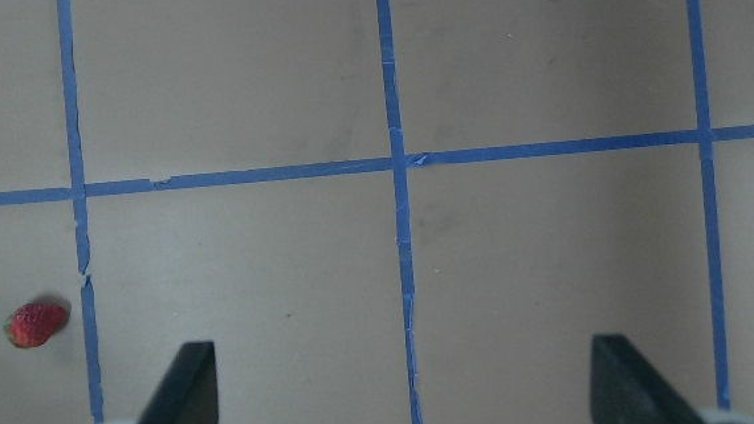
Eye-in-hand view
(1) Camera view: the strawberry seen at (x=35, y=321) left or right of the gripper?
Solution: To grasp the strawberry seen at (x=35, y=321), the jaws have to slide left.
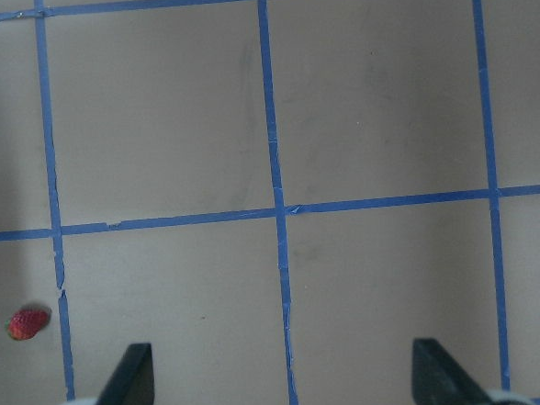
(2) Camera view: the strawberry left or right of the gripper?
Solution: To grasp the strawberry, the jaws have to slide left.
